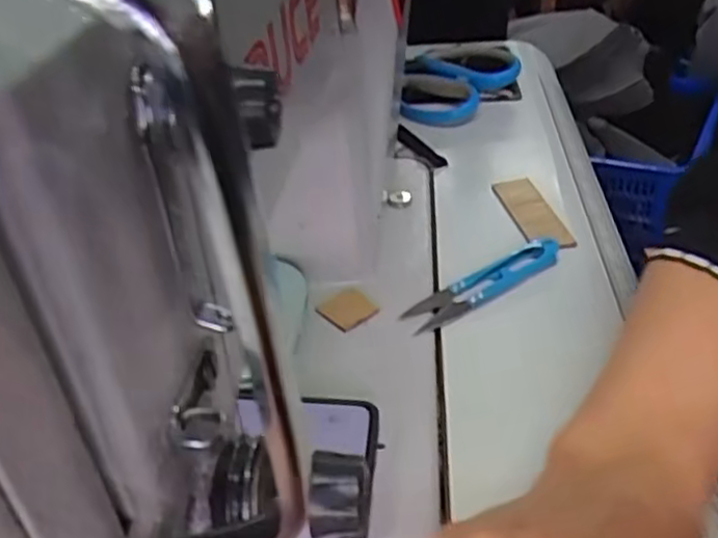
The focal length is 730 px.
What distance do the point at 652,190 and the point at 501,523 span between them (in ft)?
4.414

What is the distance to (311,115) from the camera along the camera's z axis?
1.059 ft

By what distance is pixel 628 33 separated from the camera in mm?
1713

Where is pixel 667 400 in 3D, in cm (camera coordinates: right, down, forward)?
(10.7, 4.6, 25.6)

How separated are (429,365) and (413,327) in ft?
0.096

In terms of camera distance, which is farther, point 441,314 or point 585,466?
point 441,314

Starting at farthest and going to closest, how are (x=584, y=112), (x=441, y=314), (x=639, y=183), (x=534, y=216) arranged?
1. (x=584, y=112)
2. (x=639, y=183)
3. (x=534, y=216)
4. (x=441, y=314)

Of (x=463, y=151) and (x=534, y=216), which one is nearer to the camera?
(x=534, y=216)

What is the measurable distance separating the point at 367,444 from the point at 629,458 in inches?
4.35

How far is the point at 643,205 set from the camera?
1.426m

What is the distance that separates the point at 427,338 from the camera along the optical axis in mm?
372

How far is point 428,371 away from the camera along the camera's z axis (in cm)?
34.9

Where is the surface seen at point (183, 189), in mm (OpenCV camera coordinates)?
(-28, -13, 116)

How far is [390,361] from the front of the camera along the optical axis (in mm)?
357

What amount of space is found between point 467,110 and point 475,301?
21.8 centimetres

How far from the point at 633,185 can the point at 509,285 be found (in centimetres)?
113.2

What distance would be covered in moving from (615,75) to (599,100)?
0.093 m

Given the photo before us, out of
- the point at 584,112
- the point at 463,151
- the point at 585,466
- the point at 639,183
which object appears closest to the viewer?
the point at 585,466

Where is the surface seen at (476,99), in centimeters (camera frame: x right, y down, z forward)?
(9.0, -13.0, 56.1)

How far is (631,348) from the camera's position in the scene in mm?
283

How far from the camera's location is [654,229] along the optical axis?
4.670ft

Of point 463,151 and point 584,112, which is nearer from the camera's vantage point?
point 463,151

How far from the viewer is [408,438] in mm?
313
